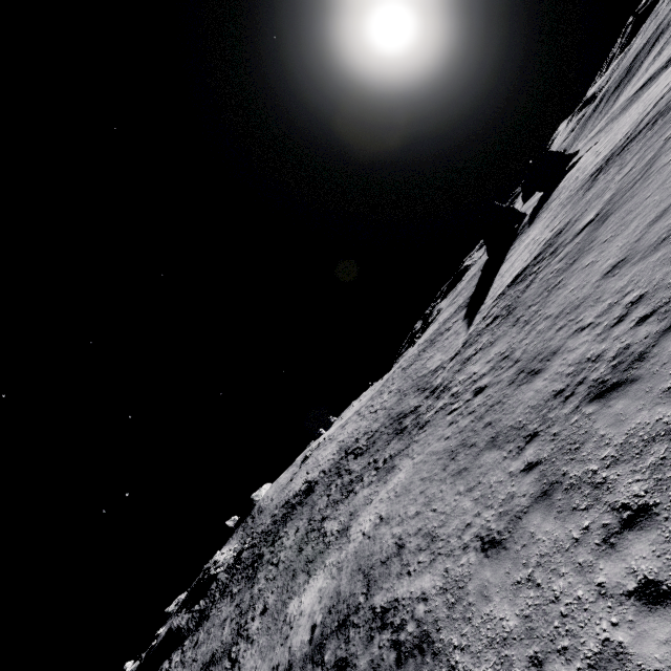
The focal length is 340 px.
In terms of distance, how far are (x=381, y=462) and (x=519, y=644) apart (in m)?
19.8

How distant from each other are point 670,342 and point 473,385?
10742mm

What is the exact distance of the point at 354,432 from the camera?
41.7 meters

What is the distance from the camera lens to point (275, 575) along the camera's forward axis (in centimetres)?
2759

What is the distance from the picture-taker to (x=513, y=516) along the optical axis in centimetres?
716

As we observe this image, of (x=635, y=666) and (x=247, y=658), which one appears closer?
(x=635, y=666)

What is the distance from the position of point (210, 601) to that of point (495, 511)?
49561mm

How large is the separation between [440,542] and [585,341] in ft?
22.5

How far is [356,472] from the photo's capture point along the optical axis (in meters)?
28.5

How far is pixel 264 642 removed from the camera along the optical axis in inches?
775

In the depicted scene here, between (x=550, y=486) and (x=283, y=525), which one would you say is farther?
(x=283, y=525)

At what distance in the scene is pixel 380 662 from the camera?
8.02 meters

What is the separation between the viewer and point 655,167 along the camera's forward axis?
13.1 meters

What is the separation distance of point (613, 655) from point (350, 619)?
9759 millimetres

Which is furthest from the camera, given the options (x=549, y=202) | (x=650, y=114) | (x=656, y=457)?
(x=549, y=202)

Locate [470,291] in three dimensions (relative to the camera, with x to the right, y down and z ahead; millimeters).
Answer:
(18233, -5889, 45406)

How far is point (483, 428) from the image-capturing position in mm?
11859

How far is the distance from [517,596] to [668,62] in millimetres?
91462

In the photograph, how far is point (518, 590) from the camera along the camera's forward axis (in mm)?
5676

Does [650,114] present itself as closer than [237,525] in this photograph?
Yes

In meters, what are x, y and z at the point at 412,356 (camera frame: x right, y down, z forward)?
(10.77, 3.00, 46.91)

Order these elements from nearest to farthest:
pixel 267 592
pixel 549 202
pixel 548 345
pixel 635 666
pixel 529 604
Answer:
pixel 635 666, pixel 529 604, pixel 548 345, pixel 267 592, pixel 549 202

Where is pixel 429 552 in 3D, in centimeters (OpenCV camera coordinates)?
(266, 613, 950)
